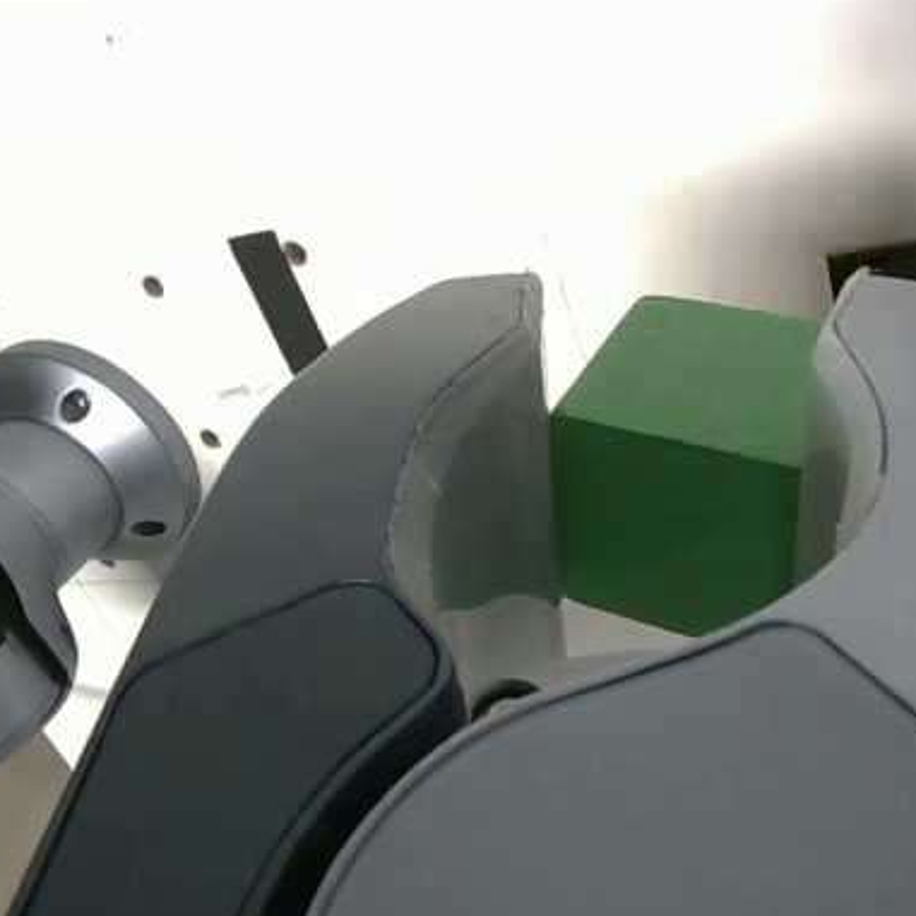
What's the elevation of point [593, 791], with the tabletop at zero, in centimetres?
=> 21.9 centimetres
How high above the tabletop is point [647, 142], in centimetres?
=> 0.0 centimetres
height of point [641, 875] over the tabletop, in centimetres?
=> 22.3 centimetres
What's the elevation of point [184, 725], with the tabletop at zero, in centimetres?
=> 21.8 centimetres
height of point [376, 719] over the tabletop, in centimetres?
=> 21.5 centimetres
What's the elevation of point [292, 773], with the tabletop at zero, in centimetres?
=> 22.0 centimetres
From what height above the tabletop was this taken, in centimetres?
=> 25.3 centimetres
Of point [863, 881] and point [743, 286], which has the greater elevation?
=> Point [863, 881]
